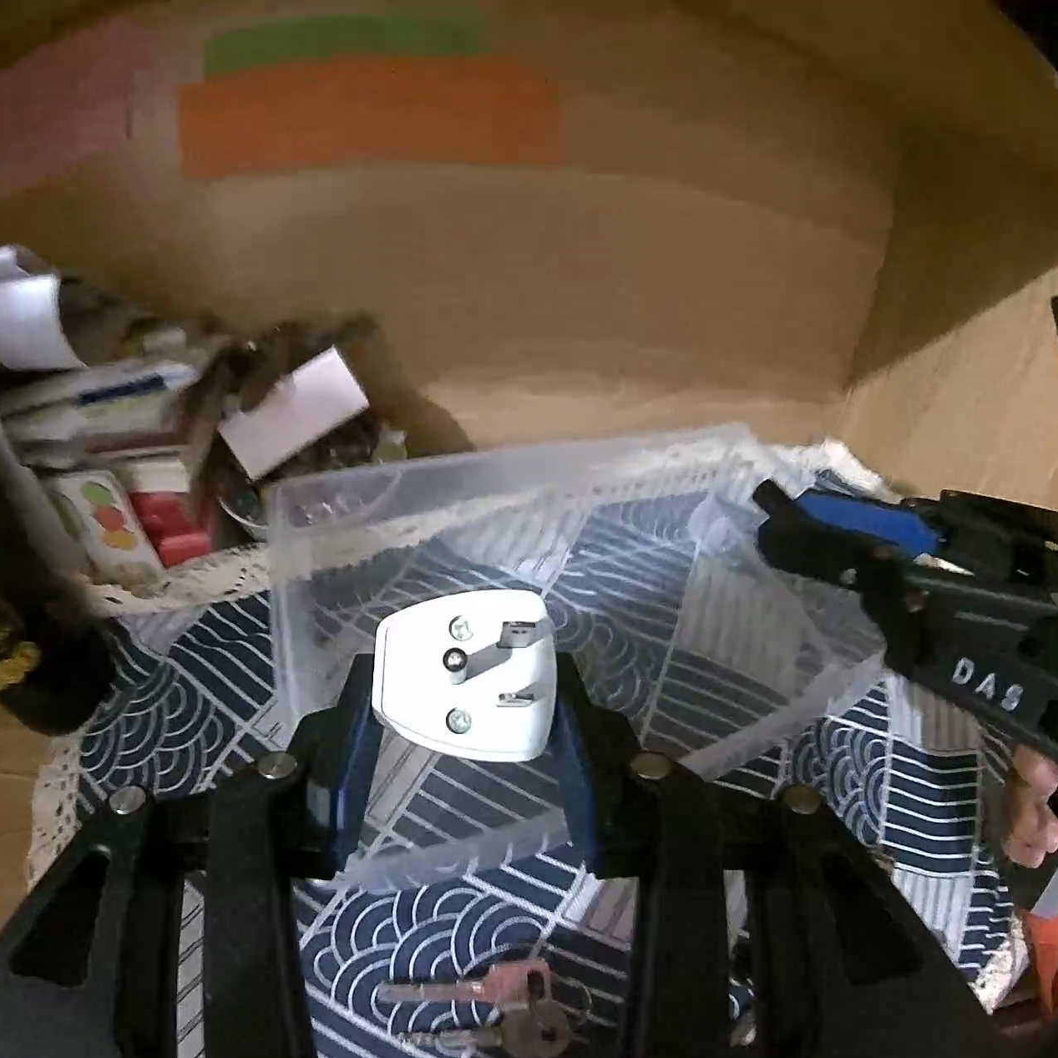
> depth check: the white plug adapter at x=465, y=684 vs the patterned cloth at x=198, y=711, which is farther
patterned cloth
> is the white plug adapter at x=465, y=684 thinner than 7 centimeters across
yes
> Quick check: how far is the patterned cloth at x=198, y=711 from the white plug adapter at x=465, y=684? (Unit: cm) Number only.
15.4
